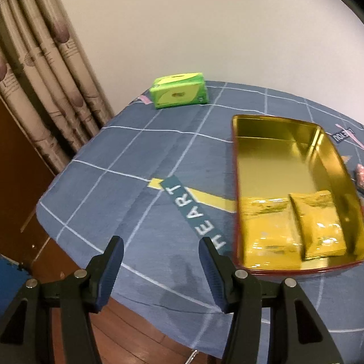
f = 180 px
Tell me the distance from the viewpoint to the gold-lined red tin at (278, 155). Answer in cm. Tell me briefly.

From the lens, the gold-lined red tin at (278, 155) is about 25.9 cm away.

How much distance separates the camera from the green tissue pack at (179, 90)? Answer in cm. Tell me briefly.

Along the camera's viewing axis, the green tissue pack at (179, 90) is 37.3 cm out.

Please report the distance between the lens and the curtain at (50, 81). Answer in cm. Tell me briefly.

The camera is separated from the curtain at (50, 81) by 48.6 cm.

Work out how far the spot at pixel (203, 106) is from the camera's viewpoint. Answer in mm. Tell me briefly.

In camera coordinates, the spot at pixel (203, 106) has a depth of 387 mm.

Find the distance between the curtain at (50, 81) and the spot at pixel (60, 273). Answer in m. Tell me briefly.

The curtain at (50, 81) and the spot at pixel (60, 273) sit about 0.939 m from each other.

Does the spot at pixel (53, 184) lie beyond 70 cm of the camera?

no

